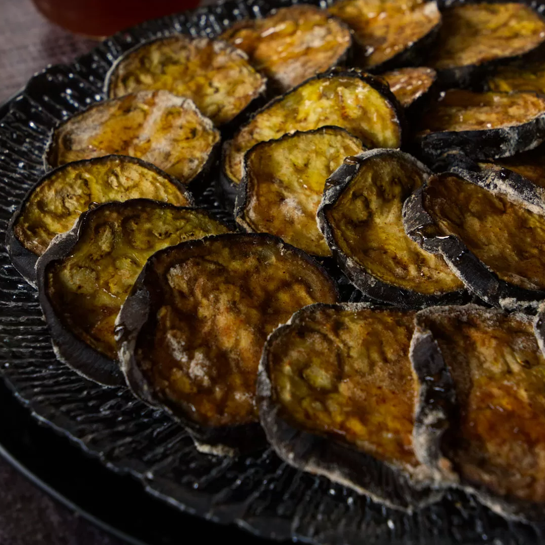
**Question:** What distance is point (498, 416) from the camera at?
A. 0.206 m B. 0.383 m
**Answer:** B

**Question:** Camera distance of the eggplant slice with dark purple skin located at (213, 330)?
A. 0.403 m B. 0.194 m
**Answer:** A

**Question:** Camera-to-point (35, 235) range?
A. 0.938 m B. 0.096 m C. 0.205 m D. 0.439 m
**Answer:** D

